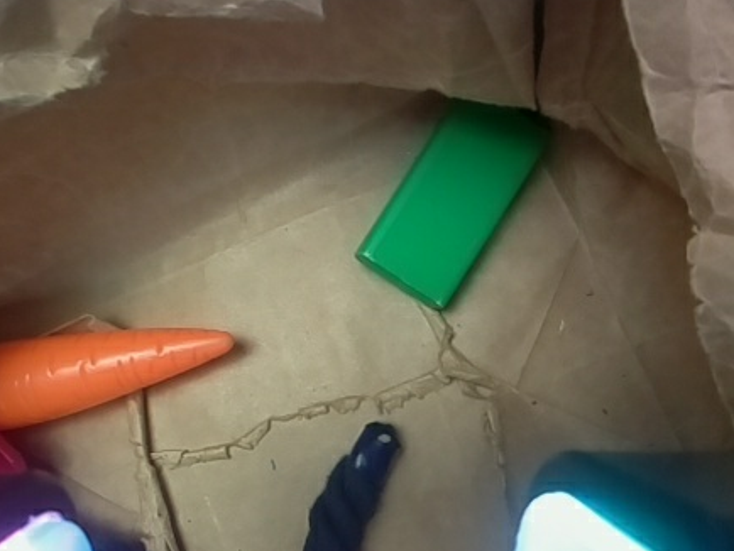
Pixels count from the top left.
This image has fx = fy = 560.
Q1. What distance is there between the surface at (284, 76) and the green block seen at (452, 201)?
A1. 6.0 centimetres.

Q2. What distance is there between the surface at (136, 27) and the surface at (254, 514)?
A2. 14.2 centimetres.

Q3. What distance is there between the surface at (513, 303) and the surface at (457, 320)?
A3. 1.8 centimetres.

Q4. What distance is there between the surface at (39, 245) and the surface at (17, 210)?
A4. 1.9 centimetres.

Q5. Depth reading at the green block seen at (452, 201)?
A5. 16.9 centimetres.

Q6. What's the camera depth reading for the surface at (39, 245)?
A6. 17.3 centimetres.

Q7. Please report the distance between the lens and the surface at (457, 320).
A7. 17.9 centimetres.

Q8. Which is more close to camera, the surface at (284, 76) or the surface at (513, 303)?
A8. The surface at (284, 76).

